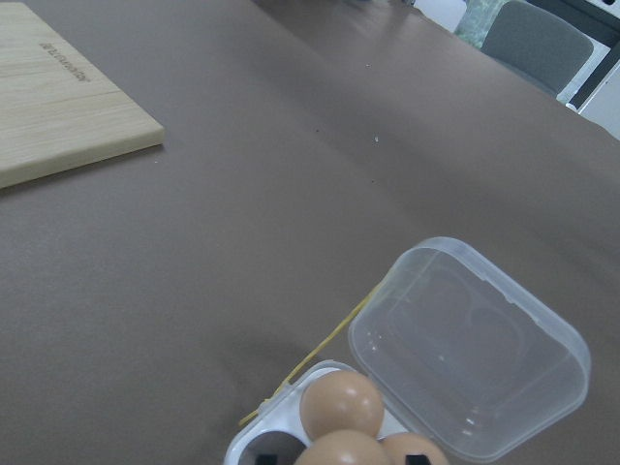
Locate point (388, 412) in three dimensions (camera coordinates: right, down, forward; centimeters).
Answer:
(4.5, 10.2, 26.0)

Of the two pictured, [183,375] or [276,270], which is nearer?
[183,375]

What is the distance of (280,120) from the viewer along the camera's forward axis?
0.522 m

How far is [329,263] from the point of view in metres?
0.380

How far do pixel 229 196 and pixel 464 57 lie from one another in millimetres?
837

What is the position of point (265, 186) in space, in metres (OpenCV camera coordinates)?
(-0.042, -0.046, 0.423)

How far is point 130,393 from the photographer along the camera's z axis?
248mm

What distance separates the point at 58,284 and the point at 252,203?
170 millimetres

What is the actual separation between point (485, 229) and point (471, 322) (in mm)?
292

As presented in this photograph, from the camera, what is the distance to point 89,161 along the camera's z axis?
358 millimetres

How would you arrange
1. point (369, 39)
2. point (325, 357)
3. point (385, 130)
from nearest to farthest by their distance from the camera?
point (325, 357)
point (385, 130)
point (369, 39)

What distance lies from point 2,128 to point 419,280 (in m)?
0.318

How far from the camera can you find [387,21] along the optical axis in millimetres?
1008

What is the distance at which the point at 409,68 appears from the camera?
0.826 metres

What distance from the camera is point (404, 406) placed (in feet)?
0.896

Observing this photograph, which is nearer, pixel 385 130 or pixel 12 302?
pixel 12 302

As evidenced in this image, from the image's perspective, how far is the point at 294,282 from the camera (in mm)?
350

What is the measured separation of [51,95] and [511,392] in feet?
1.339

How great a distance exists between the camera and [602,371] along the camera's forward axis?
40.6cm

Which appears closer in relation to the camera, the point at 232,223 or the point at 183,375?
the point at 183,375

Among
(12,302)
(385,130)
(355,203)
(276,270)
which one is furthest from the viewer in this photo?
(385,130)

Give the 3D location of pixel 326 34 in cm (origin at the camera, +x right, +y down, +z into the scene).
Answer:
(2.9, -35.4, 79.5)

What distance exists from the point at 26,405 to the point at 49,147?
19.4 cm
